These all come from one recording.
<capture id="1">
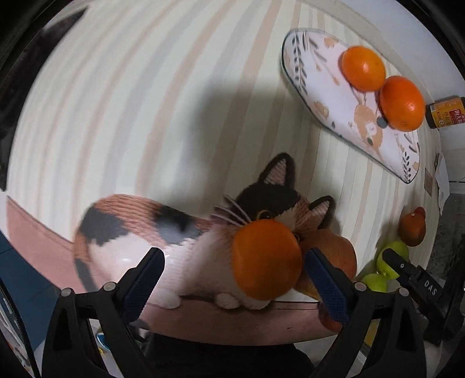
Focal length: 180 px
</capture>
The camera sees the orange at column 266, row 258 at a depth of 11 centimetres.
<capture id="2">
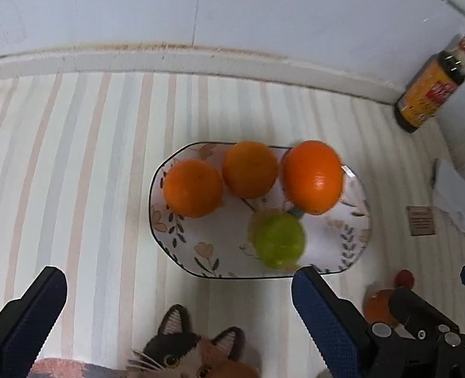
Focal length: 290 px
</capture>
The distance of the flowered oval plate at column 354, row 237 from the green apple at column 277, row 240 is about 13 centimetres.
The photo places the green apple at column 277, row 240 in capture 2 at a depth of 29 centimetres.
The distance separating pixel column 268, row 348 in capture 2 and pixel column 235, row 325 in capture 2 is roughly 5 centimetres.
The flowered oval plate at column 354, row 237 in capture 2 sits 35 centimetres from the camera.
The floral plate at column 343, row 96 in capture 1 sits 16 centimetres from the camera.
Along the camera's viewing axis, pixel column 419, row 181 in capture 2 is 44 centimetres out.
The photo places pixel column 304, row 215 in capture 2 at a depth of 36 centimetres.
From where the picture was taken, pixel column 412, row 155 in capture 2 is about 46 centimetres away.
